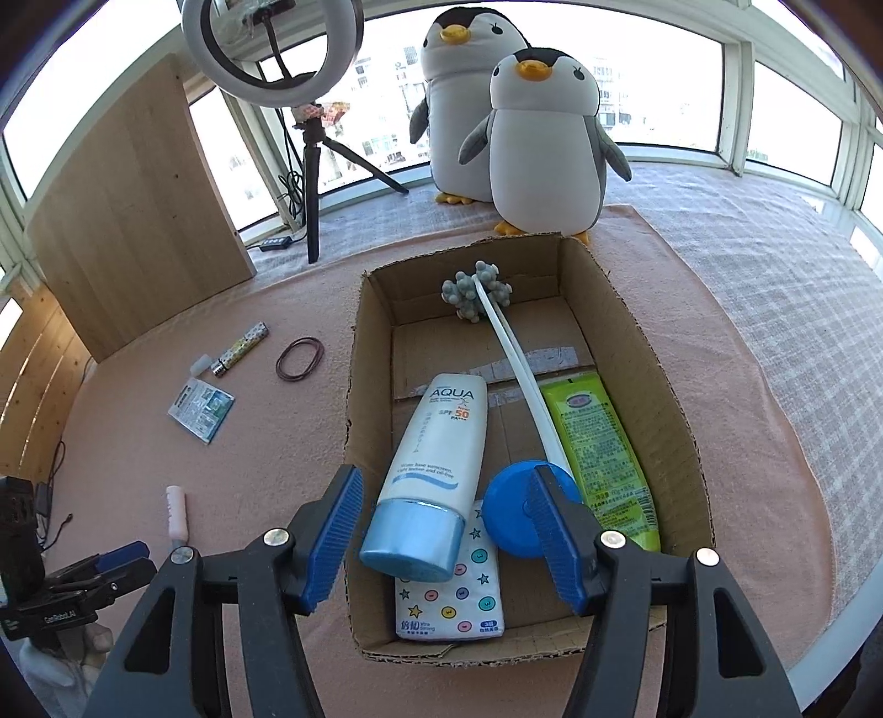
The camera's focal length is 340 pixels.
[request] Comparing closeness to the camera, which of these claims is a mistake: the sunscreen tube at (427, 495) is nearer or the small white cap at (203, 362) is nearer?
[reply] The small white cap is nearer.
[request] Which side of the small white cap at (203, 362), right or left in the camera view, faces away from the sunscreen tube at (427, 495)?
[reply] Left.
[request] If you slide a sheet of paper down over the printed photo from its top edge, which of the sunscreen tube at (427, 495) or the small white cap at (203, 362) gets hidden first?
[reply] The small white cap.
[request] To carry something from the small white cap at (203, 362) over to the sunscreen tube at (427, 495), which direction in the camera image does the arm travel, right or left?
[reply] Right.
